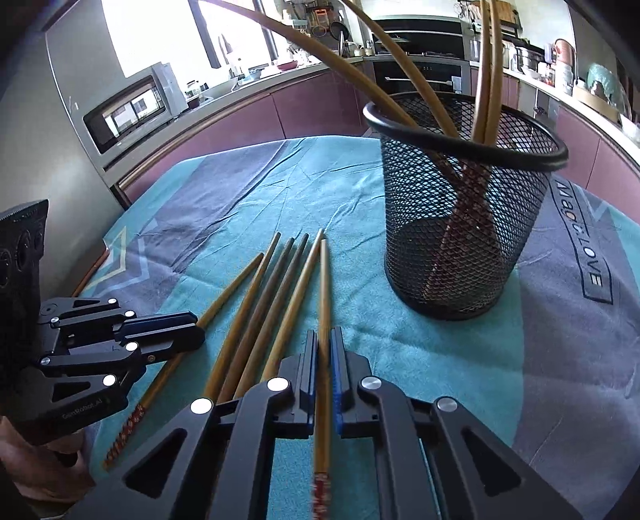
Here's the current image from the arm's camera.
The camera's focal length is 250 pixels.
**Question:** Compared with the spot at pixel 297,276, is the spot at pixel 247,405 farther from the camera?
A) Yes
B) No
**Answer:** B

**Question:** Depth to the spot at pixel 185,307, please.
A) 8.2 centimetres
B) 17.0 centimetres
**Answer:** B

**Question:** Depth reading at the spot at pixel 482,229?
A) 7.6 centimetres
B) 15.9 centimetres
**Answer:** A

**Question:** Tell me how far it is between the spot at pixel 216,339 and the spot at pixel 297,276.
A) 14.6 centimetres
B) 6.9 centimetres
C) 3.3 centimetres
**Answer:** B

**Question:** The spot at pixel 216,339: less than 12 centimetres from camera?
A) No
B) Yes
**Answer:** A

